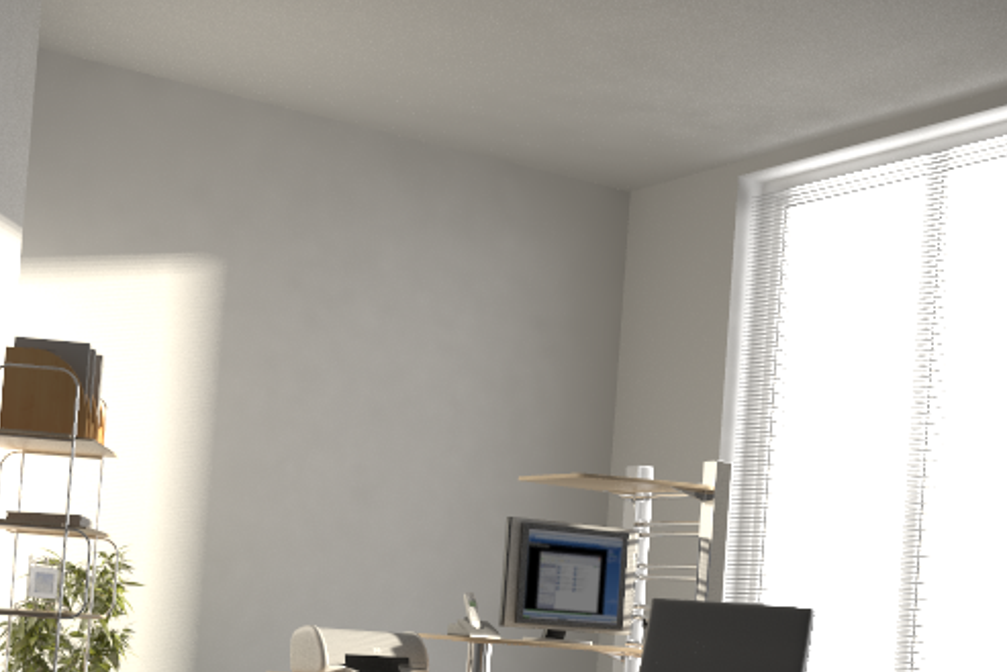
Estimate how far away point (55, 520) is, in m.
5.414
